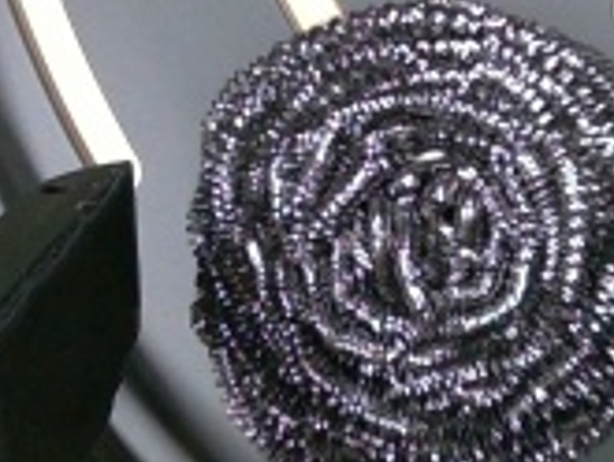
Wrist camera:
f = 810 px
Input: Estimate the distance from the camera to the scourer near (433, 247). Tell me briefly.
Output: It's 10.4 cm away.
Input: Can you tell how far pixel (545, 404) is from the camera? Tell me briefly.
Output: That's 10.5 cm.
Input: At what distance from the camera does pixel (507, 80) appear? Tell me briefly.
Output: Maybe 10.2 cm.
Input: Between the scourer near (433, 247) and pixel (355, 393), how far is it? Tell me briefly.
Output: Approximately 2.2 cm.
